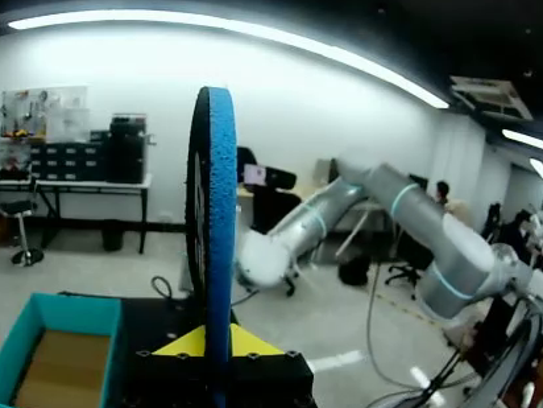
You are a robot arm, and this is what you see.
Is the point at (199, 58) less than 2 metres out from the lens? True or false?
False.
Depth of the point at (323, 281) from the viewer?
2.836 metres.
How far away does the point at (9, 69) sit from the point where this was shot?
1.921 metres.
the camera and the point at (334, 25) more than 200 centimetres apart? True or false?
True.
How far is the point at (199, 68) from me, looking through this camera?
2.811 metres.
